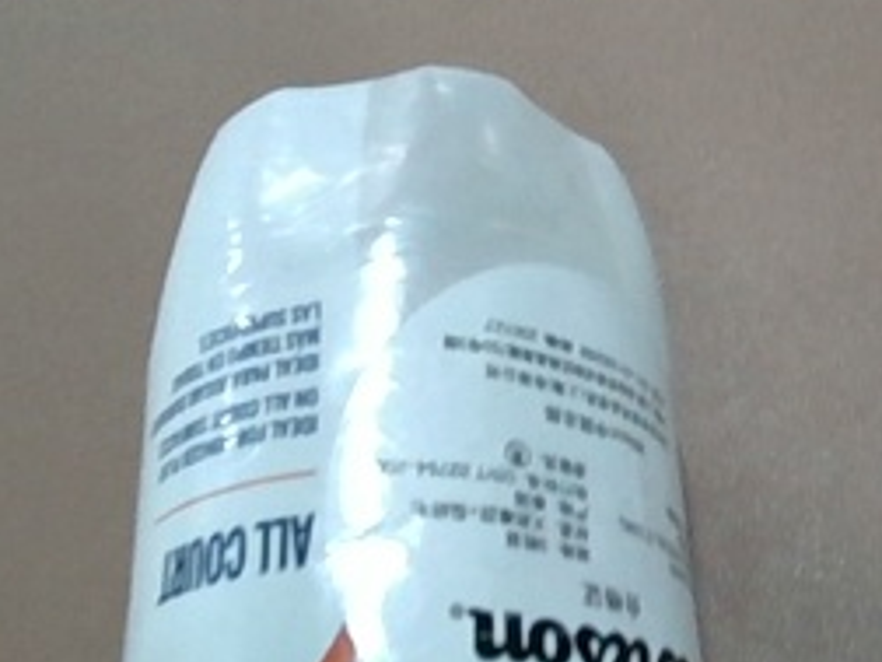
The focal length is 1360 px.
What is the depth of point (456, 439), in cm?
15.0
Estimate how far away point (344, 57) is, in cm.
27.5
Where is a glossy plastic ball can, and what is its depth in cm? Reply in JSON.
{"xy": [428, 639], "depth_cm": 13.6}
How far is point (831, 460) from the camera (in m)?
0.22
